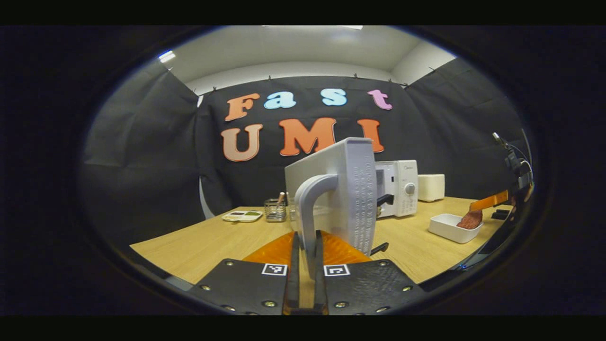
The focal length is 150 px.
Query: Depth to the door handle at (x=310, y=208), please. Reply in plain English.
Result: From the lens, the door handle at (x=310, y=208) is about 11.8cm away.
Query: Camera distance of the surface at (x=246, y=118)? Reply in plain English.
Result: Judging by eye, the surface at (x=246, y=118) is 103.1cm from the camera.
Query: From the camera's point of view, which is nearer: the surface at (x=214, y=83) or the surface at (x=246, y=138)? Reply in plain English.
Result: Comparing the surface at (x=214, y=83) with the surface at (x=246, y=138), the nearer to the camera is the surface at (x=246, y=138).
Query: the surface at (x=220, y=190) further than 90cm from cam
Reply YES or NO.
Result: YES.
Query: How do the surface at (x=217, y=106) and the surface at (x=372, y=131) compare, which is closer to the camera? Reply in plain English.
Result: In the comparison between the surface at (x=217, y=106) and the surface at (x=372, y=131), the closer to the camera is the surface at (x=372, y=131).
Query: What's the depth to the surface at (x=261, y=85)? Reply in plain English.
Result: The camera is separated from the surface at (x=261, y=85) by 112.4cm.
